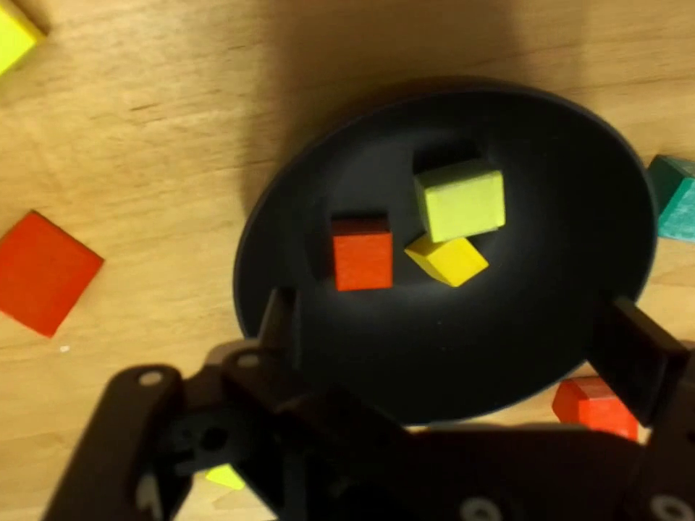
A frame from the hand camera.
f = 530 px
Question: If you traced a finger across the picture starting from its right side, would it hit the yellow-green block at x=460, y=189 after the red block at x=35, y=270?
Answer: No.

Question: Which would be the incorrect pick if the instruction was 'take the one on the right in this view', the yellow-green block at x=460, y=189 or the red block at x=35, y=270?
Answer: The red block.

